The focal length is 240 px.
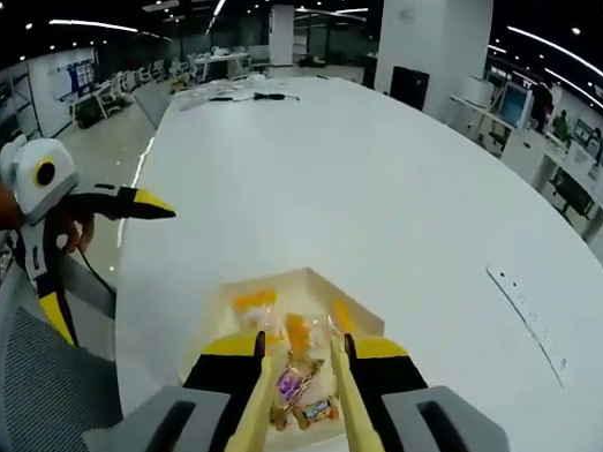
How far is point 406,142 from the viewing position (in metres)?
0.690

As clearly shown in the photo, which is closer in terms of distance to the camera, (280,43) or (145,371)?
(145,371)

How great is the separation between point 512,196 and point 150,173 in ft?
3.274

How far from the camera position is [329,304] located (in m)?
0.277

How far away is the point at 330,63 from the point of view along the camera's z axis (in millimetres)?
4709

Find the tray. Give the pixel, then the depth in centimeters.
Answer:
[329, 286], 27.8 centimeters

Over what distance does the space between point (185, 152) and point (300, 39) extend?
5.674m

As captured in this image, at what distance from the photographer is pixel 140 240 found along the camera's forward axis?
35.4 cm

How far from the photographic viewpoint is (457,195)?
1.609ft

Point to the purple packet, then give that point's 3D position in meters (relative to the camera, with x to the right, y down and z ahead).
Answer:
(288,383), at (-0.013, 0.151, 0.199)

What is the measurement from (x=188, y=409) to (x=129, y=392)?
259 millimetres

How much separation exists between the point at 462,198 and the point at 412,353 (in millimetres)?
407

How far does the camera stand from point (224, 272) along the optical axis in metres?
0.321

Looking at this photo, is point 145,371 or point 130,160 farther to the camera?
point 130,160

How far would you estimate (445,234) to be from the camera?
0.392m

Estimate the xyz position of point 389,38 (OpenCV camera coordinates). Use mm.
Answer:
(1053, -2297, 2188)

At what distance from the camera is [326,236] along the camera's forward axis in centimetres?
37.9

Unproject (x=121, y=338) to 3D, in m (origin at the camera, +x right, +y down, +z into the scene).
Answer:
(-0.236, 0.146, 0.229)

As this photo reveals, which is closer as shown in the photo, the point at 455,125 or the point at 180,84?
the point at 455,125
